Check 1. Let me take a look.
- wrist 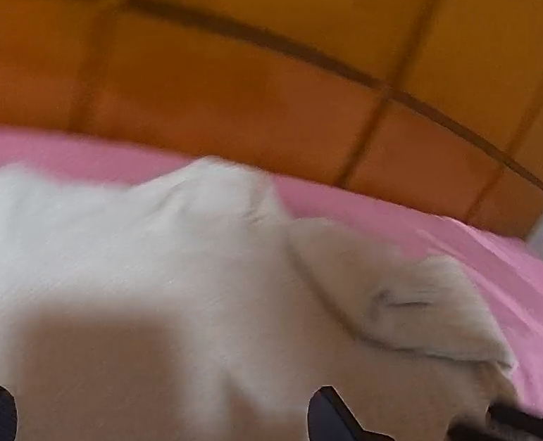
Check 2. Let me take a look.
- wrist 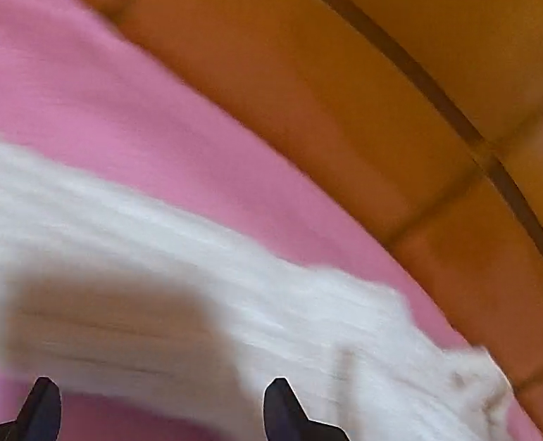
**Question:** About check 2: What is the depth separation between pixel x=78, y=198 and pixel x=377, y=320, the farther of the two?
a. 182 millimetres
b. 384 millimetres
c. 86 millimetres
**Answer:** c.

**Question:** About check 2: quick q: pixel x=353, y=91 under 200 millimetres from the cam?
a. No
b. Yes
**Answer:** a.

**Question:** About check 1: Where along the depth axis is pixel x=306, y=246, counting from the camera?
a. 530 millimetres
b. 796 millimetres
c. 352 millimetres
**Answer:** c.

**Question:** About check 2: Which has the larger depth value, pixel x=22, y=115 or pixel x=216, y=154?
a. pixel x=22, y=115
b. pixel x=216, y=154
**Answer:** b.

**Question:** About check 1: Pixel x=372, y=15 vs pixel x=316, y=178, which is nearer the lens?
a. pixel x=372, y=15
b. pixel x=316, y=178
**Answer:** a.

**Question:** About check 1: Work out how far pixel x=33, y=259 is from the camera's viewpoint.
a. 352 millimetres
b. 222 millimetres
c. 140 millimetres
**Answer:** b.

